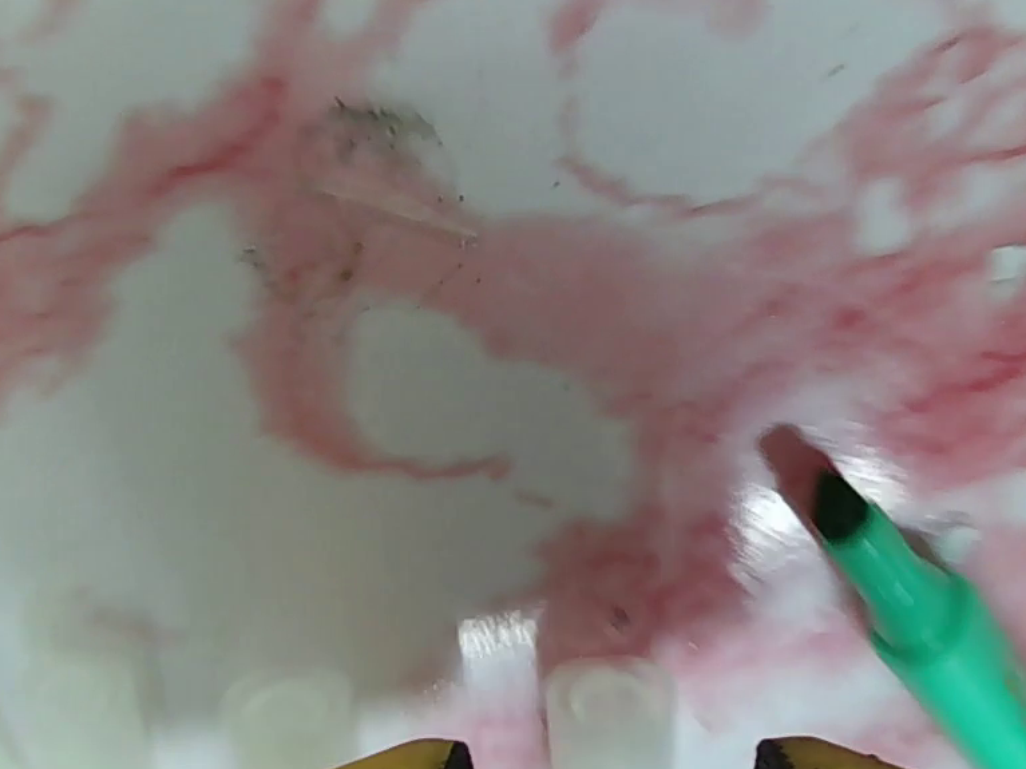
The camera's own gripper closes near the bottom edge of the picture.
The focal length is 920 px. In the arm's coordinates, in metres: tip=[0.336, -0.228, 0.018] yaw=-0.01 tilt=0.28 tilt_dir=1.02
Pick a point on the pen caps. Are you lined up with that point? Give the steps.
Pen caps: at (602, 698)
Where the gripper would land: (545, 683)
Error right in the image ≈ 0.007 m
Error up in the image ≈ -0.003 m
Image right, in the arm's axes = (cos(yaw), sin(yaw)) = (cos(-0.01), sin(-0.01)) = (1.000, -0.010)
Image up, in the arm's axes = (-sin(yaw), cos(yaw)) = (0.010, 1.000)
Move = error right × image right + error up × image up = 0.007 × (1.000, -0.010) + (-0.003) × (0.010, 1.000) = (0.007, -0.003) m
New position = tip + move = (0.336, -0.228) + (0.007, -0.003) = (0.343, -0.231) m
Length of the move = √(0.007² + (-0.003)²) = 0.008 m
Lined up (within 0.02 m)? 0.008 < 0.02, so yes
